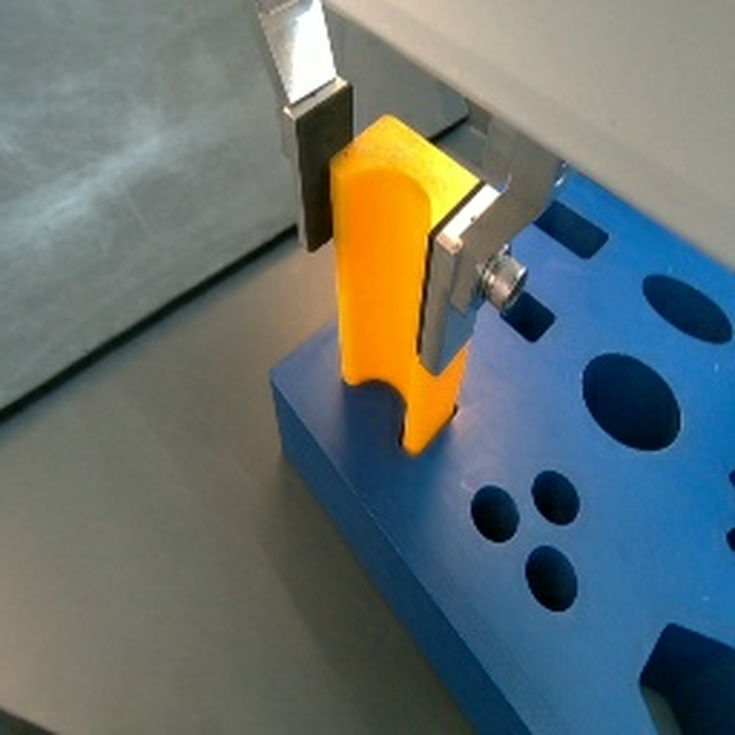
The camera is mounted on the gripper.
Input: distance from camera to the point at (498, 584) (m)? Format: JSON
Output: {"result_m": 0.166}
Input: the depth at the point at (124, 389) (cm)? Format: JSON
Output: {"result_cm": 27.5}
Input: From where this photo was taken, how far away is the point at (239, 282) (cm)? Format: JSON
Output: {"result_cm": 32.2}
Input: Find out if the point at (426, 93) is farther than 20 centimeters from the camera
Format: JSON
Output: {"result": true}
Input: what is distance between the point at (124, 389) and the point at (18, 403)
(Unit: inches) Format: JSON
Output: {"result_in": 2.5}
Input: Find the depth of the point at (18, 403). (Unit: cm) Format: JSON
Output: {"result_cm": 27.0}
